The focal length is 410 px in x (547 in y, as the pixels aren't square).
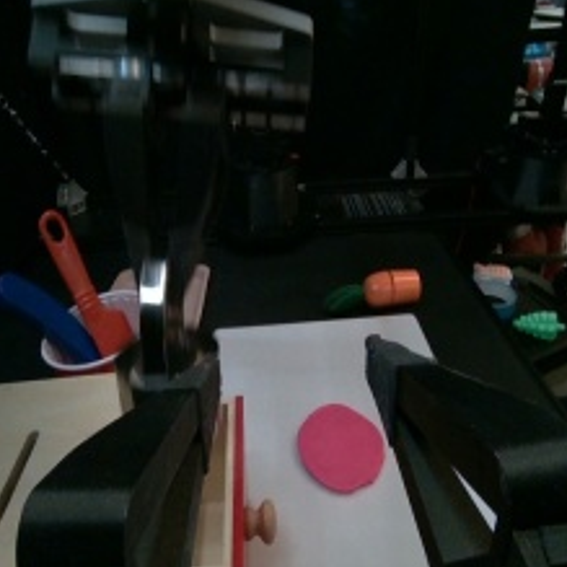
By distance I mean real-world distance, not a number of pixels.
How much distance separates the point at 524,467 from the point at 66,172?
1.04 m

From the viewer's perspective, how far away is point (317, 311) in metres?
0.56

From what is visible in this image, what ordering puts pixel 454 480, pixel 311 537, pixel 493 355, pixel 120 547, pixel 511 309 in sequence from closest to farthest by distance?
pixel 120 547, pixel 454 480, pixel 311 537, pixel 493 355, pixel 511 309

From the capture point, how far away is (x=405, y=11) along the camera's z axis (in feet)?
2.58

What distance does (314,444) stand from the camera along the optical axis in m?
0.38

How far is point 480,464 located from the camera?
7.8 cm

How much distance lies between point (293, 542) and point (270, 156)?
1.591 feet

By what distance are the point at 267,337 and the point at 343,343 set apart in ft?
0.31

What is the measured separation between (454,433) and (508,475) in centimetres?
1.7

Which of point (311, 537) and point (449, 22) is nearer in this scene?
point (311, 537)

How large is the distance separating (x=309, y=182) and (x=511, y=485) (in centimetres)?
85.1

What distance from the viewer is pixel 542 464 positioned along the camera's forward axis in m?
0.07

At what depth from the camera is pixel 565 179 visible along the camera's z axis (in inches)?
28.77

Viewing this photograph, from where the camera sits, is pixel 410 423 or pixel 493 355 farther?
pixel 493 355

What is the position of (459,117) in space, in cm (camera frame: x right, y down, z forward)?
(37.3, -26.3, 85.8)

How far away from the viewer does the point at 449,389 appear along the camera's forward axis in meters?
0.10

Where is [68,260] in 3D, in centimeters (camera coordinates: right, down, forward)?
(-20.3, -1.6, 38.3)

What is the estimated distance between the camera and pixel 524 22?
80.2 cm

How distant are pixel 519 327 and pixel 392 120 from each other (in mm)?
408

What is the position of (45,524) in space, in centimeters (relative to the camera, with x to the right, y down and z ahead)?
(-4.2, 3.1, 6.9)

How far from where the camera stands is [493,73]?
831mm

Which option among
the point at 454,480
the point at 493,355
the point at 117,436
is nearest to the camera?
the point at 117,436

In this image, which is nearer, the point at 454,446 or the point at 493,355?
the point at 454,446
